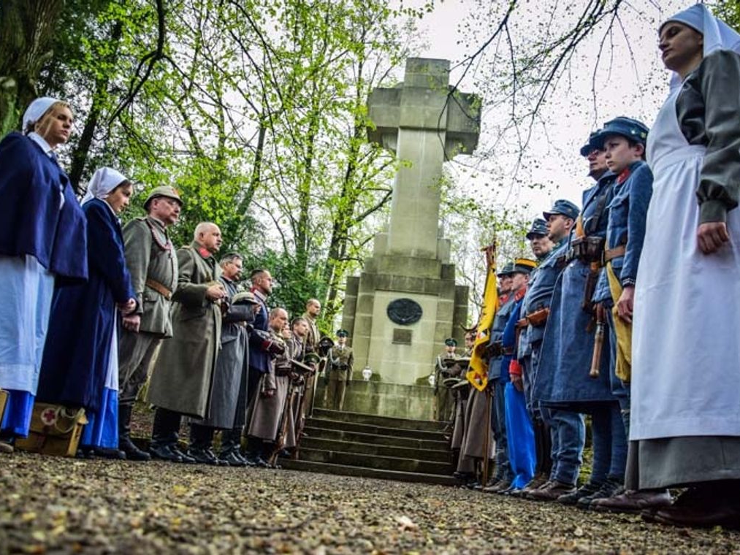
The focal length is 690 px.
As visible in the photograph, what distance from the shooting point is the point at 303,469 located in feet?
33.4

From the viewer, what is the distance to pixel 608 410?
189 inches

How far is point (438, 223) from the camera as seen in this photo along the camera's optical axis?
1629 centimetres

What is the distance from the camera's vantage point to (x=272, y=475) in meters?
5.89

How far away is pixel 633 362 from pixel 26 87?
6843mm

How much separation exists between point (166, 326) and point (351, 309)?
33.8 feet

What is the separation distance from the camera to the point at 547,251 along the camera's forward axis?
6.91 metres

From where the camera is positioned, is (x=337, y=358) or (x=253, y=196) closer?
(x=337, y=358)

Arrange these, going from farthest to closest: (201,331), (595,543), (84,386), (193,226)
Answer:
(193,226), (201,331), (84,386), (595,543)

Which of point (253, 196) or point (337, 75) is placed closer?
point (337, 75)

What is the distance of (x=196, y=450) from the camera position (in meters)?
7.20

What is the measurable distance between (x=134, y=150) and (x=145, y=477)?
9460 mm

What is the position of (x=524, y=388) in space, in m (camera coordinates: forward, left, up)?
(6.40, -1.44, -1.03)

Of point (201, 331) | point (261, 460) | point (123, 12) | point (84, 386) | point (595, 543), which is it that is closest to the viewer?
point (595, 543)

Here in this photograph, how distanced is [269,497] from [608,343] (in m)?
2.67

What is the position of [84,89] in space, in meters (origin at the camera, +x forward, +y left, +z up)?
(14.97, 6.22, 4.10)

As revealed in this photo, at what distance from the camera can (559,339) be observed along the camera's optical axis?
196 inches

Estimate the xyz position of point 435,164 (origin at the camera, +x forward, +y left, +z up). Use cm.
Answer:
(1626, -156, 268)

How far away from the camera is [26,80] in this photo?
24.2 ft

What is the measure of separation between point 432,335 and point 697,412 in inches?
476

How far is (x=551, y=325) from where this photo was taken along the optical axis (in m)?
5.20

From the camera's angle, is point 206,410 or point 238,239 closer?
point 206,410

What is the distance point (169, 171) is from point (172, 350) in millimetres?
7644
